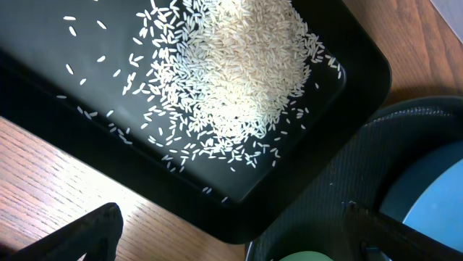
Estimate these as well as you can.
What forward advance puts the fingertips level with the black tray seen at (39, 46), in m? 0.10 meters
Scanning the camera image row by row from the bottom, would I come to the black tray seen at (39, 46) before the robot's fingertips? no
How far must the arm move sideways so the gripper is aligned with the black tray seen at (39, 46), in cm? 13 centimeters left
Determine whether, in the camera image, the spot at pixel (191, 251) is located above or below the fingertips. below
